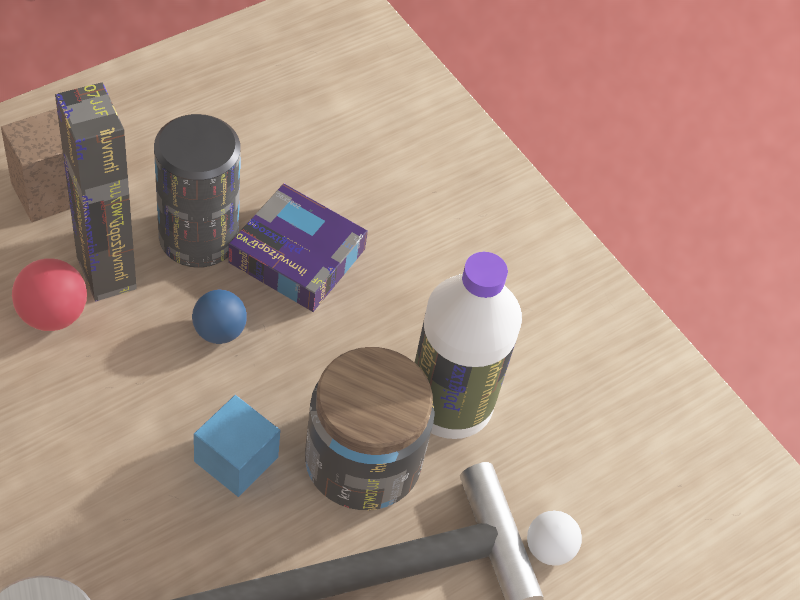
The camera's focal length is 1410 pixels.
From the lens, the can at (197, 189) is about 107.8cm away.
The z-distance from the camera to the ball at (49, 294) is 107.5cm.
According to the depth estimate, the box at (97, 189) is 102.6cm from the camera.
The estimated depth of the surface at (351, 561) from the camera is 100.7cm.
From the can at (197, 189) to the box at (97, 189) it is 8.3cm.
